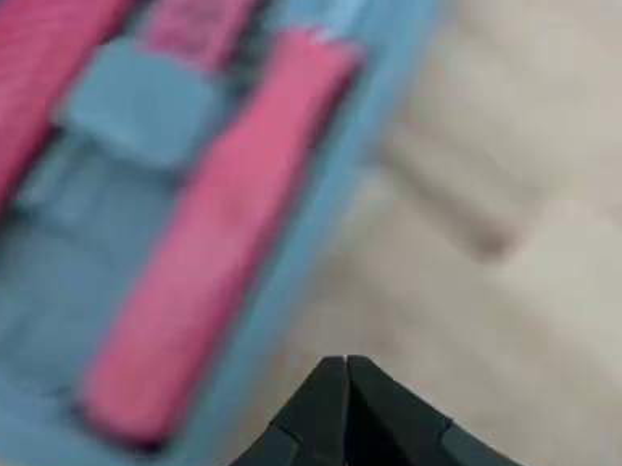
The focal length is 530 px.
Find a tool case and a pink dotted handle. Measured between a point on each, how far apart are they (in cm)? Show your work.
Tool case: pixel (58, 274), depth ≈ 11.0 cm
Pink dotted handle: pixel (181, 308), depth ≈ 9.8 cm
Offset in the image plane ≈ 2.9 cm
Depth offset = 11.0 − 9.8 = 1.2 cm
Distance = √(offset in the image plane² + depth offset²) = √(2.9² + 1.2²) = 3.1 cm
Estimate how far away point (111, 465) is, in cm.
10.1
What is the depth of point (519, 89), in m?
0.14
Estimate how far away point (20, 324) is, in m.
0.11
